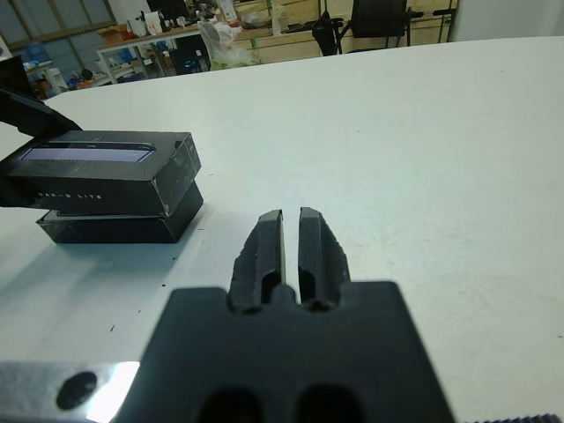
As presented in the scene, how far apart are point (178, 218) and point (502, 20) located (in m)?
2.689

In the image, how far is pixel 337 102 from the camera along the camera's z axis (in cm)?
33.6

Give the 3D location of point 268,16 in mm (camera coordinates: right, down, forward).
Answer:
(-204, -1872, 2314)

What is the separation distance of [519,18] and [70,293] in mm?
2760

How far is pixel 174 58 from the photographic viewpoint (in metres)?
3.181

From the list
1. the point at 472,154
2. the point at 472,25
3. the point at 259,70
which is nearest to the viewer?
the point at 472,154

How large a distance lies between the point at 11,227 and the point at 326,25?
7.265 feet

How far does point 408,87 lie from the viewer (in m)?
0.340

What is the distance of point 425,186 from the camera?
183mm

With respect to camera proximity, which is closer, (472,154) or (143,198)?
(143,198)

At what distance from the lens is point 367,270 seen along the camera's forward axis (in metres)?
0.137

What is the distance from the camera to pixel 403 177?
0.637 ft

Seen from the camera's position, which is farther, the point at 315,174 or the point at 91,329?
the point at 315,174

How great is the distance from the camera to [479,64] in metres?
0.374

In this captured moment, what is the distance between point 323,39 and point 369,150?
2.123m

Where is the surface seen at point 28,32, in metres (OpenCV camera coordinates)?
(-3.302, -2.443, 3.061)

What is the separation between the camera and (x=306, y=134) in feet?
0.912

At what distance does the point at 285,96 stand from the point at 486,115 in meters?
0.256

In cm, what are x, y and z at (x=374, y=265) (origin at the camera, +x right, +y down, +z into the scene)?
(4.4, 2.1, 13.8)

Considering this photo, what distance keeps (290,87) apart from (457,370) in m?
0.431

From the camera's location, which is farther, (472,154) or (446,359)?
(472,154)

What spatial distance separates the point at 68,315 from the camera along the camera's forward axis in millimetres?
140

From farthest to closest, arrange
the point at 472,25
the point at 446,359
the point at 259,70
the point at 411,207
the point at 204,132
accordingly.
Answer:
the point at 472,25
the point at 259,70
the point at 204,132
the point at 411,207
the point at 446,359
